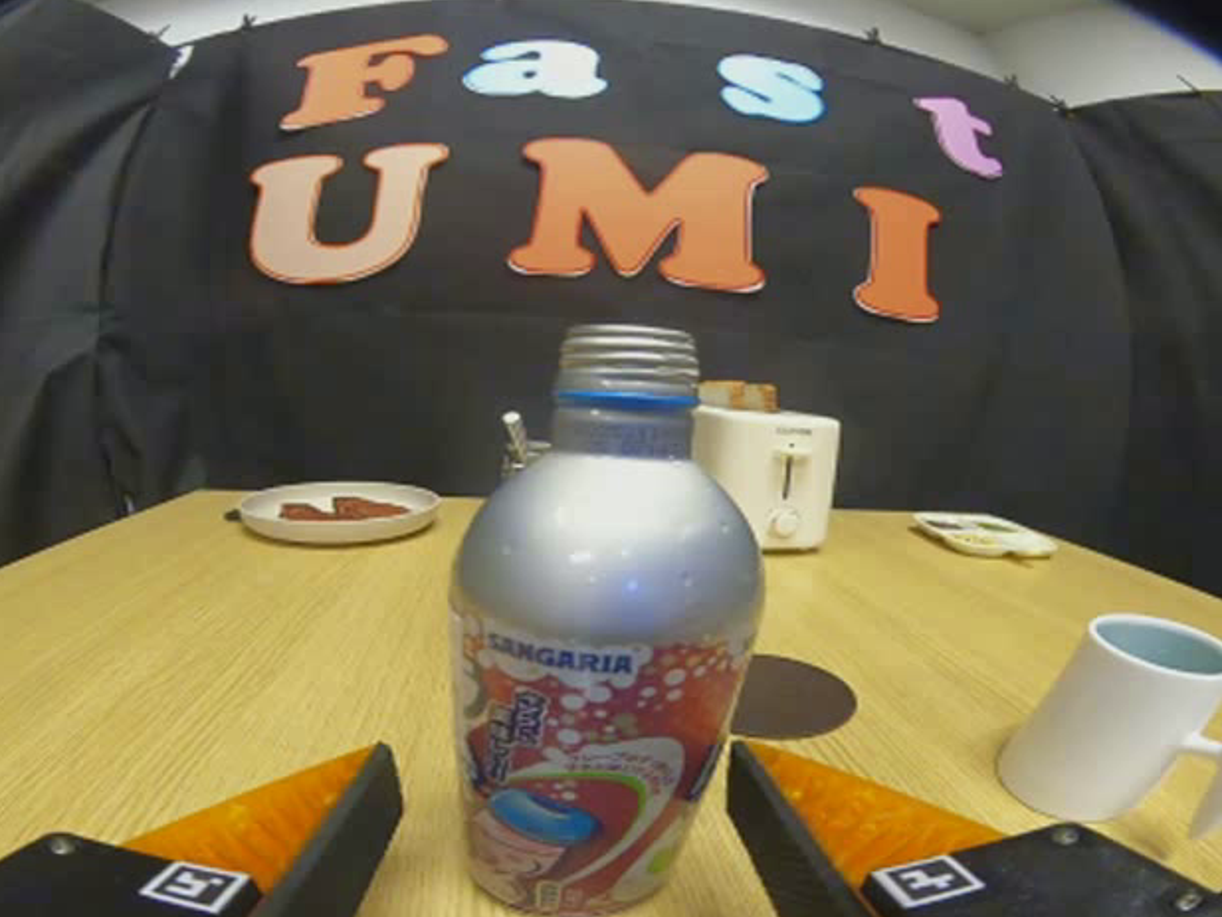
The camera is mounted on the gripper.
The camera is separated from the dark round coaster by 0.257 m.
The camera is separated from the bottle by 0.109 m.
Edge to edge, the bottle spans 0.060 m.
